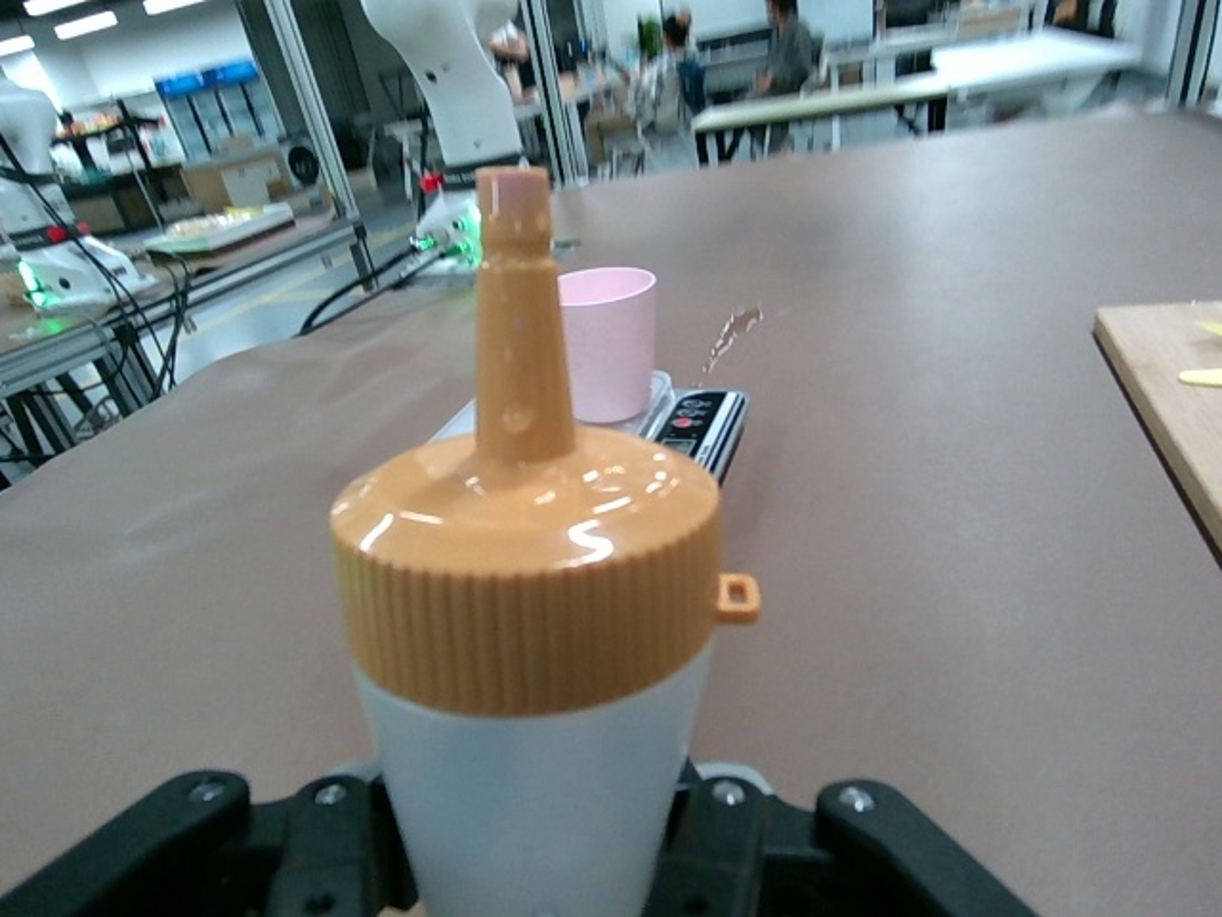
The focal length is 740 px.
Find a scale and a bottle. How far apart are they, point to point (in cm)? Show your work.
Scale: pixel (694, 421), depth ≈ 49.3 cm
Bottle: pixel (526, 631), depth ≈ 7.6 cm
Difference in the image plane ≈ 7.6 cm
Depth difference = 49.3 - 7.6 = 41.7 cm
Straight-line distance = √(difference in the image plane² + depth difference²) = √(7.6² + 41.7²) = 42.4 cm
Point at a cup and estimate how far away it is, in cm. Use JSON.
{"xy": [608, 339], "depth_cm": 43.4}
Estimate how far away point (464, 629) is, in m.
0.075
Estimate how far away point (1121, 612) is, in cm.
31.5
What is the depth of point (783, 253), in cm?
89.1
